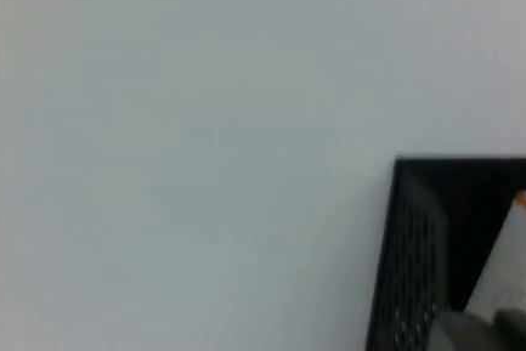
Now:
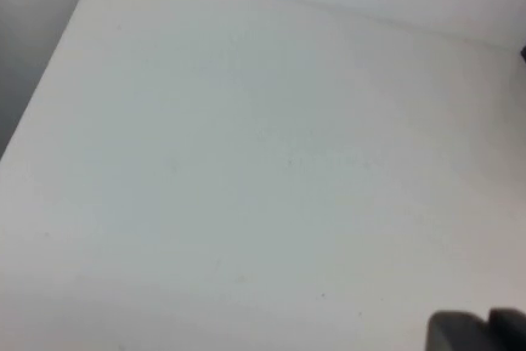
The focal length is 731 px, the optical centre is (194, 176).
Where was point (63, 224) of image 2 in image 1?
out of view
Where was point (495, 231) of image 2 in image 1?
out of view
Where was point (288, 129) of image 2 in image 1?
out of view
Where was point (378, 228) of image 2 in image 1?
out of view
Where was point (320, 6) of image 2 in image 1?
out of view
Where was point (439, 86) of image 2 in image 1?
out of view
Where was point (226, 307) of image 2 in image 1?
out of view
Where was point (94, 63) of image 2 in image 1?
out of view
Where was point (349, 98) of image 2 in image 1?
out of view
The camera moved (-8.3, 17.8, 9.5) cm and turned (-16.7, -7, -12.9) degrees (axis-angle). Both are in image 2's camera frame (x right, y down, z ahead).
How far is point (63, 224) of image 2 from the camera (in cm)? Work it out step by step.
In image 1: out of view, so can't triangulate
Estimated depth: about 31.7 cm
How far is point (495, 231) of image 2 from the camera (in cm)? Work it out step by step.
In image 1: out of view, so can't triangulate
Estimated depth: about 38.2 cm
